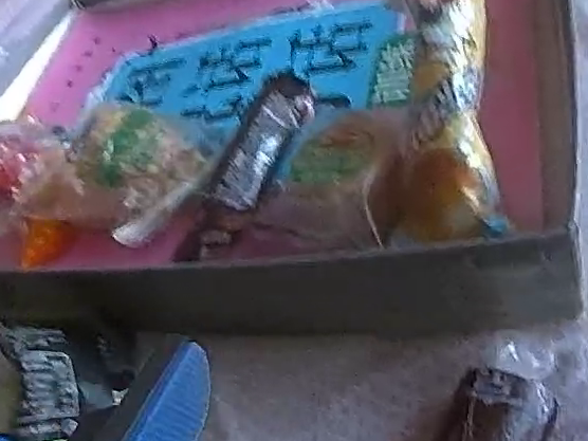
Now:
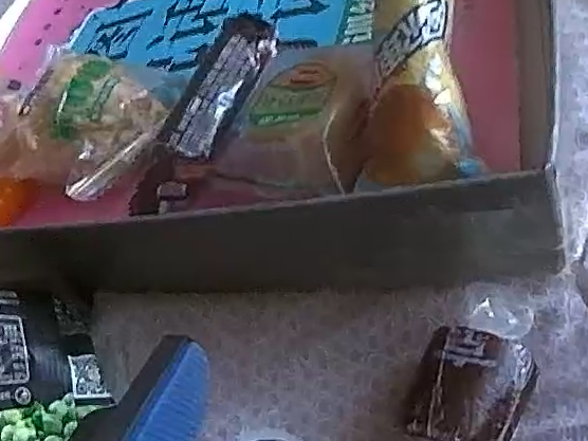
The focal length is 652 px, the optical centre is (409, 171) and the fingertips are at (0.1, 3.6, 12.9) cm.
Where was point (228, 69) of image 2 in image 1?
[269, 125]
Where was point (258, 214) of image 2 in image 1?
[301, 264]
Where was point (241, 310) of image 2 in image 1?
[282, 352]
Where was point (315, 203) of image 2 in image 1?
[355, 256]
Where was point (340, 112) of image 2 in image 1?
[377, 171]
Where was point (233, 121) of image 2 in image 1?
[275, 175]
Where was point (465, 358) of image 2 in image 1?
[493, 397]
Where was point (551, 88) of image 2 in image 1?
[573, 150]
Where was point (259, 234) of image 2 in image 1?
[298, 281]
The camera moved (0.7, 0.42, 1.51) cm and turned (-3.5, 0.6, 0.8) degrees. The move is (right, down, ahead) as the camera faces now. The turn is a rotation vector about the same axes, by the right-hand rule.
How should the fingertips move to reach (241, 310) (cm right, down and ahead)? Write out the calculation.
Match in image 1: (282, 352)
Lens distortion: small
Without the rotation = (282, 352) rotated by (3.5, -0.6, -0.8) degrees = (279, 312)
Disparity in x = 279 - 241 = 38 px
Pixels from centre = 279 - 409 = -130 px
Depth = (focal length · move right - pixels from centre · move ahead) / disparity = (652 · 0.7 - (-130) · 1.51) / 38 = (456.4 - (-196.3)) / 38 = 652.7 / 38 = 17.2 cm
Right of the camera ≈ -4.6 cm
Down from the camera ≈ 3.8 cm
Offset = (right, down, depth) - fingertips = (-4.6, 3.8, 17.2) - (0.1, 3.6, 12.9) = (-4.7, 0.2, 4.3) cm
Between the fingers? no
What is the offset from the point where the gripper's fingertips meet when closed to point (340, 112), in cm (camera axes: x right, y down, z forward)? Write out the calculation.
Match in image 1: (377, 171)
Lens distortion: small
Without the rotation = (377, 171) rotated by (3.5, -0.6, -0.8) degrees = (370, 132)
Disparity in x = 370 - 340 = 30 px
Pixels from centre = 370 - 409 = -39 px
Depth = (focal length · move right - pixels from centre · move ahead) / disparity = (652 · 0.7 - (-39) · 1.51) / 30 = (456.4 - (-58.89)) / 30 = 515.29 / 30 = 17.2 cm
Right of the camera = (x - centre x) · depth / focal length = (340 - 409) · 17.2 / 652 = -1.8 cm
Down from the camera = (y - centre y) · depth / focal length = (112 - 171) · 17.2 / 652 = -1.6 cm
Offset = (right, down, depth) - fingertips = (-1.8, -1.6, 17.2) - (0.1, 3.6, 12.9) = (-1.9, -5.2, 4.3) cm
Between the fingers? no
